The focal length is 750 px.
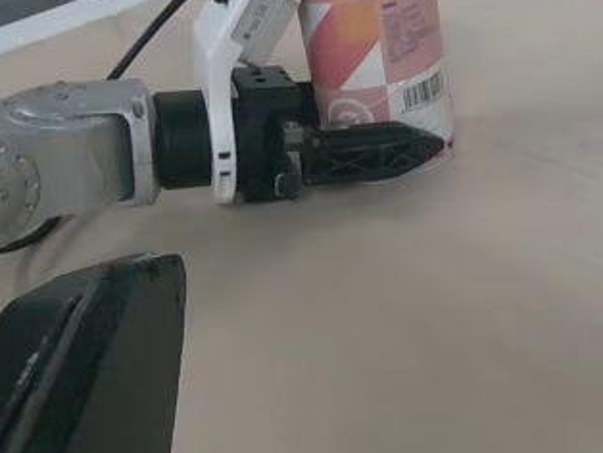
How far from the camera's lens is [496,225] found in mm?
311

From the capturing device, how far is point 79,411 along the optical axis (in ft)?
0.21

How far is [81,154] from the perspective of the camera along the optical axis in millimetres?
317

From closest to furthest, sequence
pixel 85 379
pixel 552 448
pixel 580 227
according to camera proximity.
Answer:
pixel 85 379
pixel 552 448
pixel 580 227

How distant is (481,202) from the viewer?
0.33 meters

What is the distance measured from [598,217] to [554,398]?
101 millimetres

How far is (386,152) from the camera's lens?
34.4cm

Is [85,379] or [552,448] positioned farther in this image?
[552,448]

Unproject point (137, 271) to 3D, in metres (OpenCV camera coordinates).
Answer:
(-0.018, 0.005, 0.083)

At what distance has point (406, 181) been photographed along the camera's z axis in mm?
357

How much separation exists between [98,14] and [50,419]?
0.71 m

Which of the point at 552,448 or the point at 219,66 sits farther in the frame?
the point at 219,66

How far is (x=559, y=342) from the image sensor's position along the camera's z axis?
0.25 metres

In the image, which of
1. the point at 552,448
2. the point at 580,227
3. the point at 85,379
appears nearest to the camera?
the point at 85,379

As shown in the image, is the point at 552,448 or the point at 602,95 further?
the point at 602,95

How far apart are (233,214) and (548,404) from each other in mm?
186

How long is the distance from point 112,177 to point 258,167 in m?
0.06

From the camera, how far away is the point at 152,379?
3.36 inches

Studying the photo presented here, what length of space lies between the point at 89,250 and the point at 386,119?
0.15 m

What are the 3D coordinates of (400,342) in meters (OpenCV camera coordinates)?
(0.035, 0.041, 0.266)

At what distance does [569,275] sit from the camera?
10.81 inches

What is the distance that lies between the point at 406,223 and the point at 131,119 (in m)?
0.12

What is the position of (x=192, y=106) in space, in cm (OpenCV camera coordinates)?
(-4.7, -5.3, 33.3)
